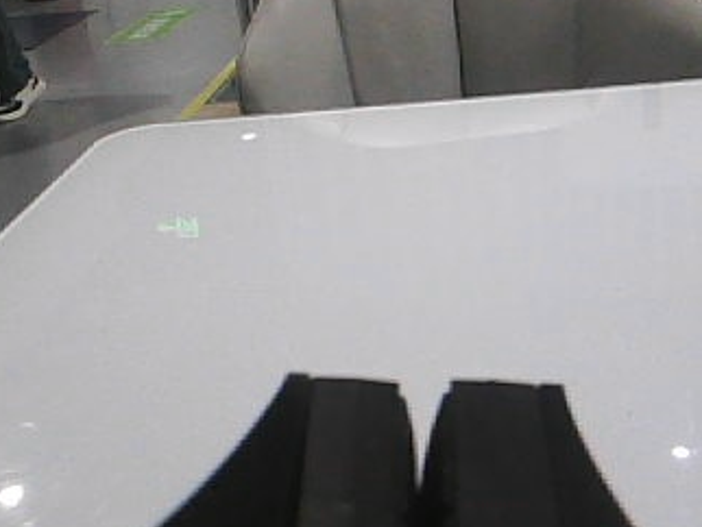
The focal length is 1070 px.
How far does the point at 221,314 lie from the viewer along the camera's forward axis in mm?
587

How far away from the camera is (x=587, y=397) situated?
46.4cm

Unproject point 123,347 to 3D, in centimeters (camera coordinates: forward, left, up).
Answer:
(56.8, 11.8, -4.3)

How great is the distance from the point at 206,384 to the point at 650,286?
0.231 m

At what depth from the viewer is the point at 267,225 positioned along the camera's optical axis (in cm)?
69.4

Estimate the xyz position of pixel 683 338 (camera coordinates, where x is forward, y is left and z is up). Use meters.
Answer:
(0.497, -0.157, -0.036)

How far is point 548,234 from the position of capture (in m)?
0.625

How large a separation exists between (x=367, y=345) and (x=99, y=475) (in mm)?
141

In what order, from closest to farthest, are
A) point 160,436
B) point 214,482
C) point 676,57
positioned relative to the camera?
point 214,482, point 160,436, point 676,57

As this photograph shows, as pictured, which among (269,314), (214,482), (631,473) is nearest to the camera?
(214,482)

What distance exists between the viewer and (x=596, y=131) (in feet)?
2.544

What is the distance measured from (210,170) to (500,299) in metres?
0.320

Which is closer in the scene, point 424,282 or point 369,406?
point 369,406

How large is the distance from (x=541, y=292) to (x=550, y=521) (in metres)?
0.475

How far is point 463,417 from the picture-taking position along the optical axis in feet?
0.355

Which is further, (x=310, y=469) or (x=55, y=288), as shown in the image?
(x=55, y=288)

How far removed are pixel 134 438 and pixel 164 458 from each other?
0.082ft

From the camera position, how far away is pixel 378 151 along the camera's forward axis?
798mm

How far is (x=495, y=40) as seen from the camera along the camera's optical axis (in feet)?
3.721

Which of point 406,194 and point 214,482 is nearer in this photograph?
point 214,482

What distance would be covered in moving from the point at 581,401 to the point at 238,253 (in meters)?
0.269

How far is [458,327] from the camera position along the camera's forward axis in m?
0.536

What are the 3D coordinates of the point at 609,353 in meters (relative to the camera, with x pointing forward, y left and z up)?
(0.493, -0.120, -0.042)
